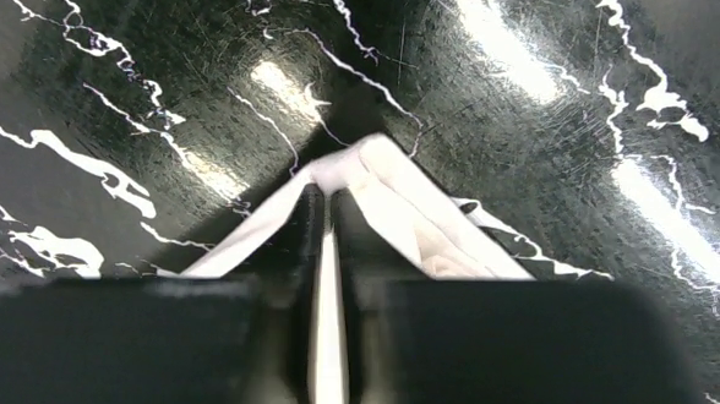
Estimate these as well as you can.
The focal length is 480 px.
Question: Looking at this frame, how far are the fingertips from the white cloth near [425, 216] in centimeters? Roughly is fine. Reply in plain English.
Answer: 4 cm, roughly.

